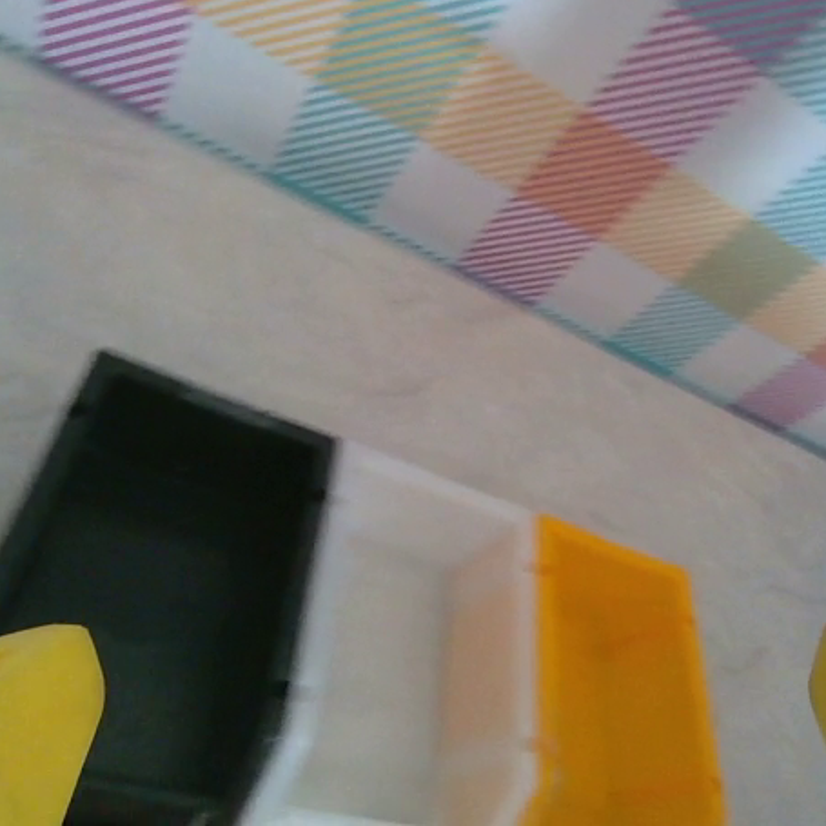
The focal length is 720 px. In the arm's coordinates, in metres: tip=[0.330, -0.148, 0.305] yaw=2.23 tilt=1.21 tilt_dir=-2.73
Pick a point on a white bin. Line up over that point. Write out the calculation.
White bin: at (405, 663)
Going straight down, the gripper lands: below the picture
Error right in the picture ~ 0.150 m
Error up in the picture ~ 0.102 m
Picture right, in the arm's axes = (cos(yaw), sin(yaw)) = (cos(2.23), sin(2.23)) = (-0.612, 0.790)
Picture up, in the arm's axes = (-sin(yaw), cos(yaw)) = (-0.790, -0.612)
Move = error right * picture right + error up * picture up = 0.150 * (-0.612, 0.790) + 0.102 * (-0.790, -0.612) = (-0.172, 0.056) m
New position = tip + move = (0.330, -0.148) + (-0.172, 0.056) = (0.158, -0.092) m
Distance to move = sqrt((-0.172)**2 + 0.056**2) = 0.181 m
Lined up to begin with (within 0.02 m)? 0.181 >= 0.02, so no
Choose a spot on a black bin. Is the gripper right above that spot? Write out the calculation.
Black bin: at (151, 572)
Going straight down, the gripper lands: below the picture
Error right in the picture ~ 0.005 m
Error up in the picture ~ 0.121 m
Picture right, in the arm's axes = (cos(yaw), sin(yaw)) = (cos(2.23), sin(2.23)) = (-0.612, 0.790)
Picture up, in the arm's axes = (-sin(yaw), cos(yaw)) = (-0.790, -0.612)
Move = error right * picture right + error up * picture up = 0.005 * (-0.612, 0.790) + 0.121 * (-0.790, -0.612) = (-0.099, -0.070) m
New position = tip + move = (0.330, -0.148) + (-0.099, -0.070) = (0.231, -0.218) m
Distance to move = sqrt((-0.099)**2 + (-0.070)**2) = 0.121 m
Lined up (within 0.02 m)? 0.121 >= 0.02, so no
